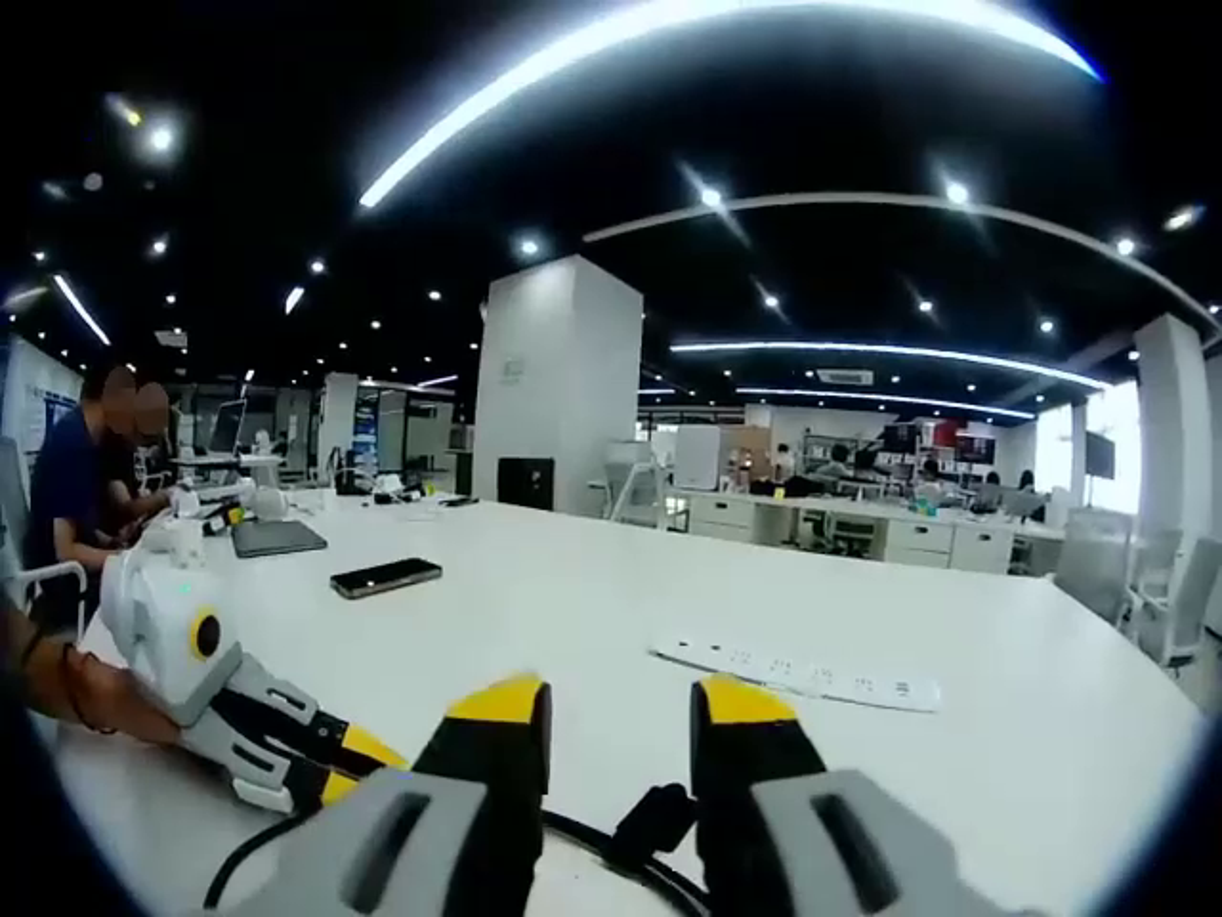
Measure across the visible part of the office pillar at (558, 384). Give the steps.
Actual span ~ 130.0 cm
Edge pixels: (477, 378), (637, 390)
Span in pixels = sqrt((637 - 477)**2 + (390 - 378)**2) = 160 px
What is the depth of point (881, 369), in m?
4.713
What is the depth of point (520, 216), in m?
2.413
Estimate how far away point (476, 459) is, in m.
3.015
